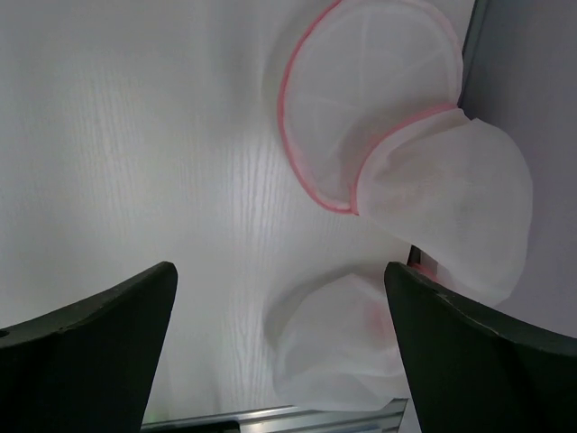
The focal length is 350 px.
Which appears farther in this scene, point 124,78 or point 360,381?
point 360,381

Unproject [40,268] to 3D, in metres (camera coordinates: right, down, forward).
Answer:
(-0.198, 0.039, 0.279)

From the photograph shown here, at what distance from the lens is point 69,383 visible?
0.246 feet

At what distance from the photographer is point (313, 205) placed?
30.8 cm

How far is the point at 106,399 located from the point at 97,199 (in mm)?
209

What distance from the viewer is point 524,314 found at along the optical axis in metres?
0.264

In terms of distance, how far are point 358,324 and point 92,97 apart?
0.887ft

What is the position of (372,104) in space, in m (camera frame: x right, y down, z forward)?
(0.067, -0.092, 0.280)

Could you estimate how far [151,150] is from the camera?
0.850 feet

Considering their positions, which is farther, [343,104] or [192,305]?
[192,305]

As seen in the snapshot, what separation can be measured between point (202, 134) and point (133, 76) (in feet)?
0.192

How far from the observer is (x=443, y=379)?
0.314 feet

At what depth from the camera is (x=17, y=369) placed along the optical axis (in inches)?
2.38

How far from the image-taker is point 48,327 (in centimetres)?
7.7

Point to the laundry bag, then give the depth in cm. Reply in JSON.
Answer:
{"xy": [370, 99], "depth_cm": 27.8}

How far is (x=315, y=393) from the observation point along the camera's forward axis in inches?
14.46

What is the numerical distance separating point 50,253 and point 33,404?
0.254 metres

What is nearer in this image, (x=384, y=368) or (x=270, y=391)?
(x=384, y=368)
